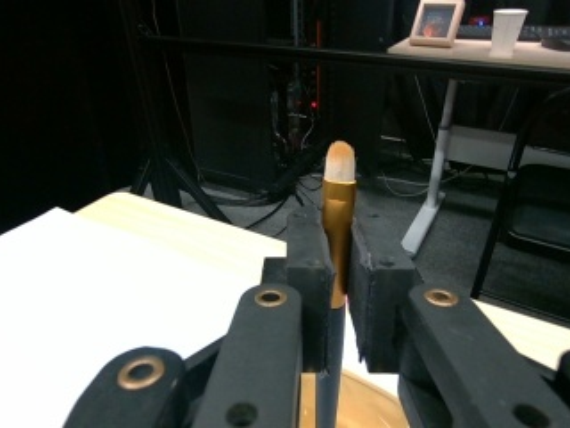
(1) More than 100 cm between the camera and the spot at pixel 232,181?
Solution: yes
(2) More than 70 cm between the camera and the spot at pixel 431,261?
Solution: yes
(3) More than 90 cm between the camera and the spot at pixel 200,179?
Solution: yes
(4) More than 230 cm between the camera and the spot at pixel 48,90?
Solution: no
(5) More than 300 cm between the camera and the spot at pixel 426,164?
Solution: no
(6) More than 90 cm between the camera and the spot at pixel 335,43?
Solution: yes
